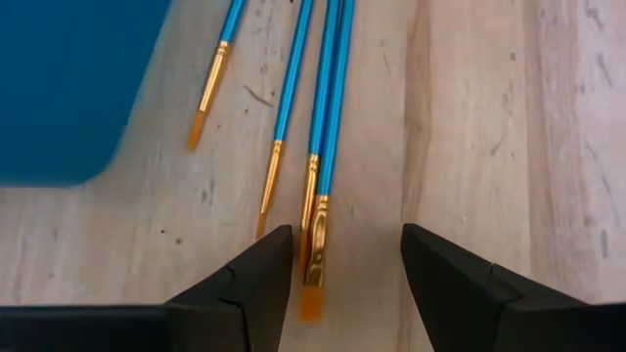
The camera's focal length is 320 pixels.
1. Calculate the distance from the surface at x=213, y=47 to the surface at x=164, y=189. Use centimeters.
5.7 cm
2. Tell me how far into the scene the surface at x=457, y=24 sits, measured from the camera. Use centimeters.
12.5 cm
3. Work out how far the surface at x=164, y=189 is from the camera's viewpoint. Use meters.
0.112 m
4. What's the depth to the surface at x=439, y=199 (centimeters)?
11.5 cm
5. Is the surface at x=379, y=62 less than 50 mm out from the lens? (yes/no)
no
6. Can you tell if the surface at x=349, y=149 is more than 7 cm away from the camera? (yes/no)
yes
